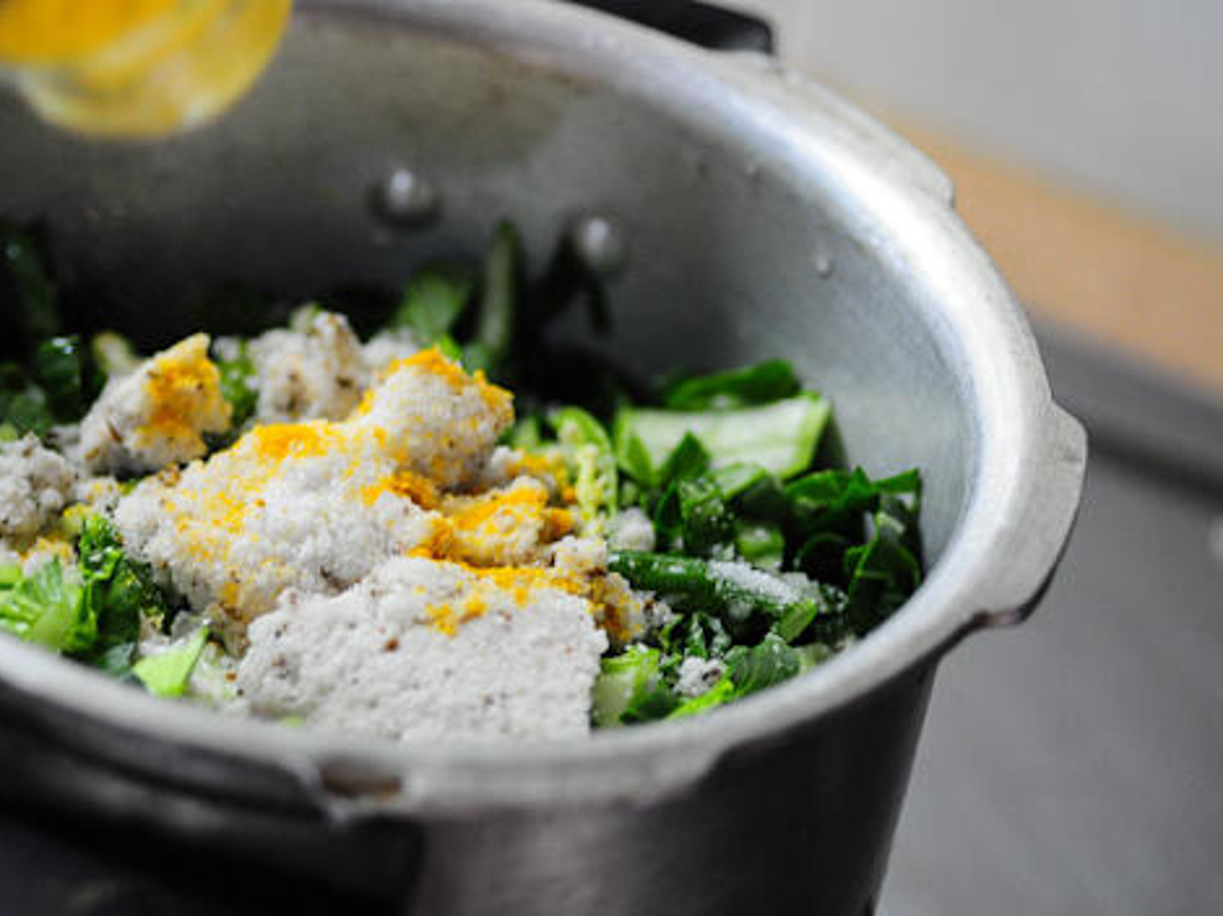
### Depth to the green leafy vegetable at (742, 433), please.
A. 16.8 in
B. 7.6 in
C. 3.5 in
A. 16.8 in

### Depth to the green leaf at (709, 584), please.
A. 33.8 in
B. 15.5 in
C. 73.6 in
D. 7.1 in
B. 15.5 in

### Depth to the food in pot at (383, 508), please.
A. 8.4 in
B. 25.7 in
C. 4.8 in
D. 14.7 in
D. 14.7 in

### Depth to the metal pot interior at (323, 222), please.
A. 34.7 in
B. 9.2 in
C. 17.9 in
C. 17.9 in

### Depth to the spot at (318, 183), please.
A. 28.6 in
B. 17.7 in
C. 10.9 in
B. 17.7 in

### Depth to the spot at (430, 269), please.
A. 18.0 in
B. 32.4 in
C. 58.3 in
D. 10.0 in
A. 18.0 in

